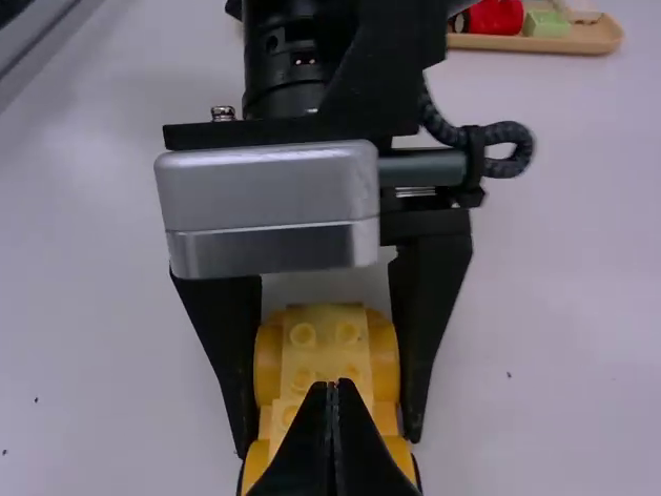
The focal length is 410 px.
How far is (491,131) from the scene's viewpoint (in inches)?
5.11

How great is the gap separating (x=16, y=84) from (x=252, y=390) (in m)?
0.33

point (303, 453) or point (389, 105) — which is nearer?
point (303, 453)

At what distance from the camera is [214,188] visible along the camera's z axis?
97 mm

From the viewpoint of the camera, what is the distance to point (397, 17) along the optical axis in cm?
10.6

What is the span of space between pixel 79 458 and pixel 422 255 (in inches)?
6.02

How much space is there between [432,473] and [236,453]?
7.6cm

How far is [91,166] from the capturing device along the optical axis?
27.0cm

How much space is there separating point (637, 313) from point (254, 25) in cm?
22.5

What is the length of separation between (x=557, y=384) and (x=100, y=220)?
0.838 ft

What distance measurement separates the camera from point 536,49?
38.8cm

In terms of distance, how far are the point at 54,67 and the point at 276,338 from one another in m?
0.35

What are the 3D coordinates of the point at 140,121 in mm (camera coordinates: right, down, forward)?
(-140, -93, 303)

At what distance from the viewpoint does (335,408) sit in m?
0.08

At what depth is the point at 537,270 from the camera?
22.4 centimetres

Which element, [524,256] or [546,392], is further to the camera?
[524,256]

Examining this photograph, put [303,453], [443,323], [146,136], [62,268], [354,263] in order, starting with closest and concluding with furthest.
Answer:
[303,453] < [354,263] < [443,323] < [62,268] < [146,136]

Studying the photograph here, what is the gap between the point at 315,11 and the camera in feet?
0.47

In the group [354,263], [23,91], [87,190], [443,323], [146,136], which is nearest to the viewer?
[354,263]

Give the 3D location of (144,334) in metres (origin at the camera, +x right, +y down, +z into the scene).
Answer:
(-0.088, 0.041, 0.193)

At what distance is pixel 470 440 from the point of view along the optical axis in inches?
6.56

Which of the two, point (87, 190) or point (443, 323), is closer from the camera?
point (443, 323)

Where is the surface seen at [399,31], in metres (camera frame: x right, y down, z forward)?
(0.018, -0.056, 0.107)
